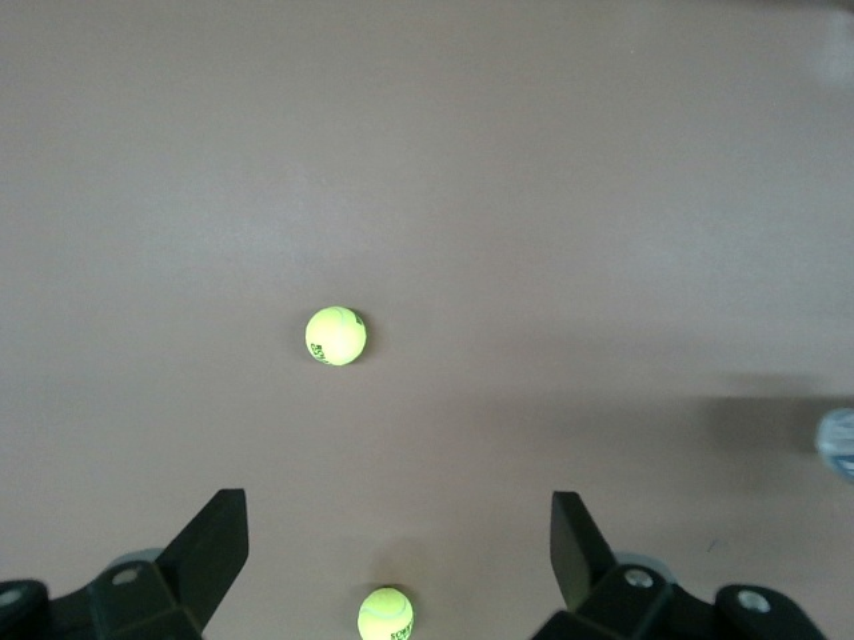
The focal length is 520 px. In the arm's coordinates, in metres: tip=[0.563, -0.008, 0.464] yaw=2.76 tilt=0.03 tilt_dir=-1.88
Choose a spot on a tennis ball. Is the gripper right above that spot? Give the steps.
Tennis ball: at (336, 334)
Going straight down, the gripper lands at: (424, 356)
Error right in the image ≈ -0.095 m
Error up in the image ≈ 0.033 m
Image right, in the arm's axes = (cos(yaw), sin(yaw)) = (cos(2.76), sin(2.76)) = (-0.928, 0.372)
Image up, in the arm's axes = (-sin(yaw), cos(yaw)) = (-0.372, -0.928)
Move = error right · image right + error up · image up = -0.095 · (-0.928, 0.372) + 0.033 · (-0.372, -0.928) = (0.076, -0.066) m
Target = tip + move = (0.563, -0.008) + (0.076, -0.066) = (0.639, -0.074) m
Distance to move = √(0.076² + (-0.066)²) = 0.101 m
Lined up (within 0.02 m)? 0.101 ≥ 0.02, so no
